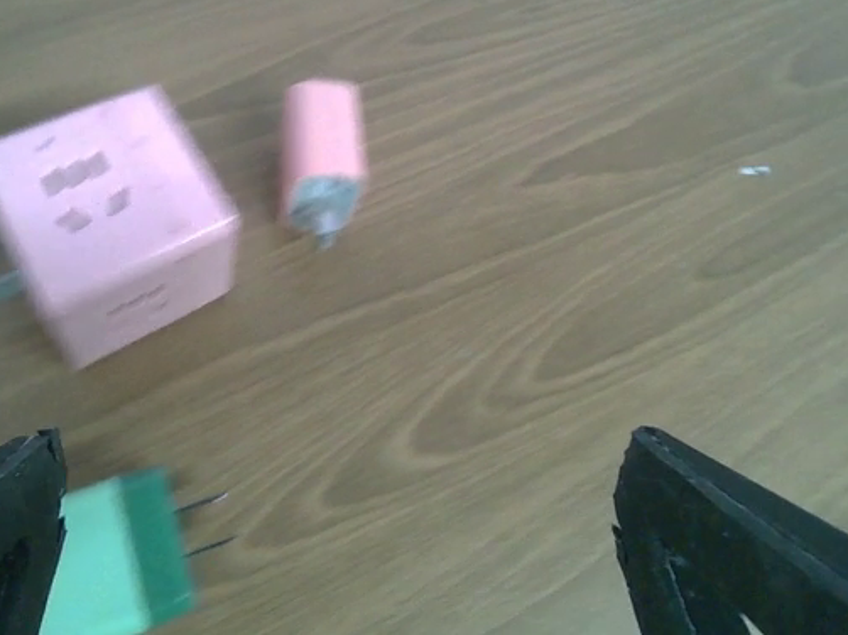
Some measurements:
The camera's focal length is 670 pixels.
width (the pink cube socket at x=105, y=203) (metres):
0.06
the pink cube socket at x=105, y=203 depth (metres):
0.19
